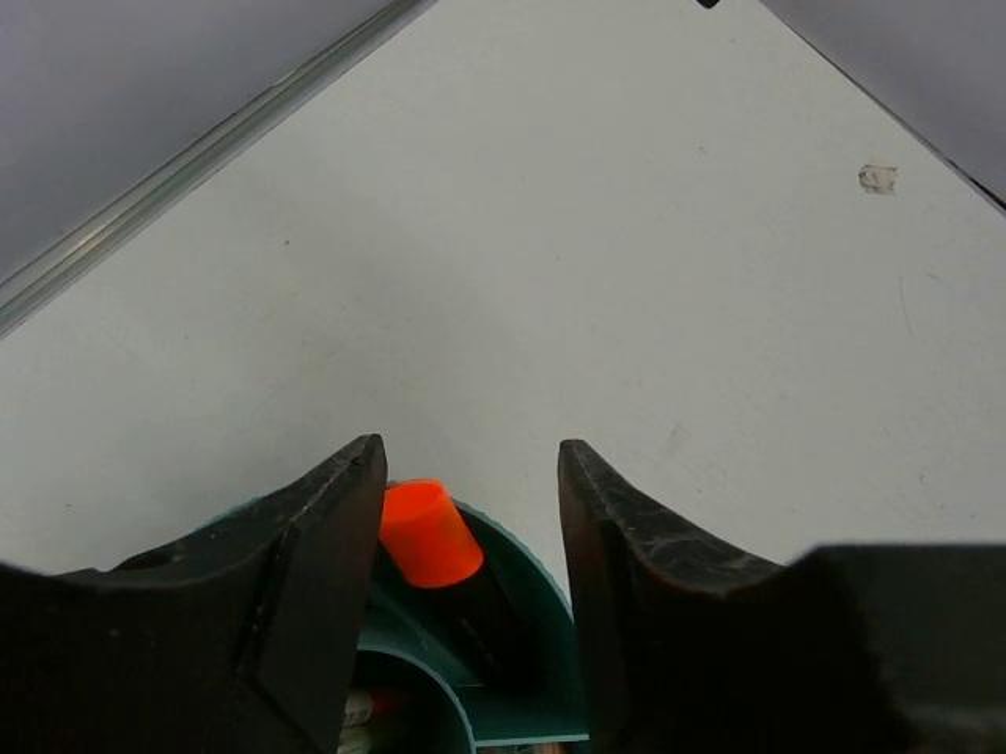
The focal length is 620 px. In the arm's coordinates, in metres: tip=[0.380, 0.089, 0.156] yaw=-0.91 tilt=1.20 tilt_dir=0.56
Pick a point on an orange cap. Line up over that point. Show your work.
Orange cap: pixel (428, 541)
Spot straight below the gripper: (403, 510)
Error right in the picture ~ -0.005 m, ignoring height (the point only appears right of the landing spot because of the viewpoint)
Error up in the picture ~ -0.019 m
Picture right, in the arm's axes = (cos(yaw), sin(yaw)) = (cos(-0.91), sin(-0.91)) = (0.614, -0.790)
Picture up, in the arm's axes = (-sin(yaw), cos(yaw)) = (0.790, 0.614)
Move = error right * picture right + error up * picture up = -0.005 * (0.614, -0.790) + (-0.019) * (0.790, 0.614) = (-0.018, -0.008) m
New position = tip + move = (0.380, 0.089) + (-0.018, -0.008) = (0.362, 0.081) m
Distance to move = sqrt((-0.018)**2 + (-0.008)**2) = 0.01970 m
Lined up already (within 0.02 m)? 0.01970 < 0.02, so yes
